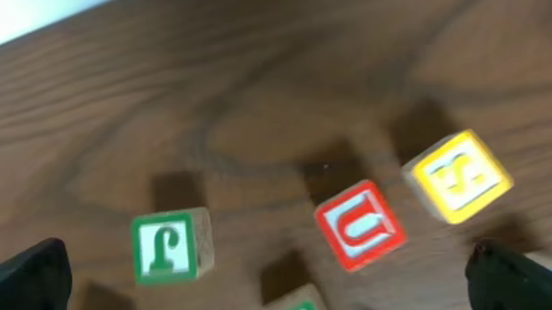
**Which half of the frame is the better place to drop a tool that must not touch the red-faced cube at pixel 364,233, right or left?**
Left.

**If you had to point to where the red-faced cube at pixel 364,233 is, would you point right or left of centre?**
Right.

